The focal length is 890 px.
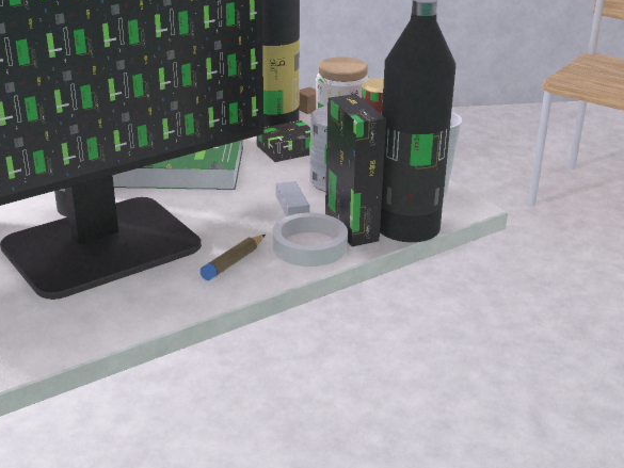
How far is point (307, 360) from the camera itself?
2.403 m

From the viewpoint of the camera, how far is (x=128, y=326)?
1.010 m

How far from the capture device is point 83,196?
3.673 ft

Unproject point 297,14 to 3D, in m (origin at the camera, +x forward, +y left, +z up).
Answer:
(1.393, 0.023, 0.343)

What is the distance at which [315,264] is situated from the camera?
3.689ft

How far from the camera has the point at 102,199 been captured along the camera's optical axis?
1.138m

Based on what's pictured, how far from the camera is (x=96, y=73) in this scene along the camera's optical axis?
3.440ft

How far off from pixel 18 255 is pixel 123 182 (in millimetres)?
228

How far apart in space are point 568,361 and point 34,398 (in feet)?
5.845

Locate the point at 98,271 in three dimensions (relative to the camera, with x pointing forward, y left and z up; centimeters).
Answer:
(109.1, 26.0, -4.5)

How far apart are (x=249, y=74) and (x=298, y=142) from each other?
0.229 meters

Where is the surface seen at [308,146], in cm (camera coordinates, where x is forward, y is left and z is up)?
(140.2, 0.5, 13.7)

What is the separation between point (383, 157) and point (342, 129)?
62 mm

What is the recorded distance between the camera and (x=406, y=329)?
2530mm

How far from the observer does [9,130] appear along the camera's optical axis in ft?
3.328

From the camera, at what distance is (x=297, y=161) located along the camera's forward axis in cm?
139.1
